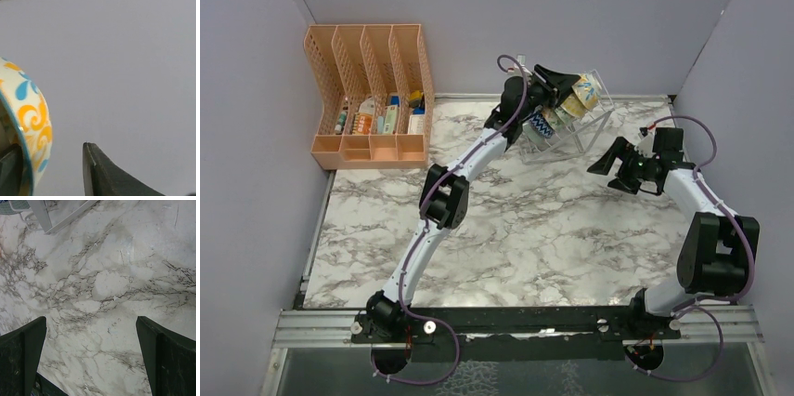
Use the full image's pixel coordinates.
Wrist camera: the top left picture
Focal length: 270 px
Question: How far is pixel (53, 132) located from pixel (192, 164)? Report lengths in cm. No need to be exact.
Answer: My estimate is 31 cm.

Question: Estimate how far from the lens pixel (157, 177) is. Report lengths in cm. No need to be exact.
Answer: Close to 59 cm.

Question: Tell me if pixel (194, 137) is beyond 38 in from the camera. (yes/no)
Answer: no

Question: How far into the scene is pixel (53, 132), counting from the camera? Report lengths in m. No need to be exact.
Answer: Estimated at 0.59 m.

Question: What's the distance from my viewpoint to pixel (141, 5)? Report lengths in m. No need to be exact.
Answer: 0.57 m.

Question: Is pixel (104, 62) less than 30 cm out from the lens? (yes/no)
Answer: no

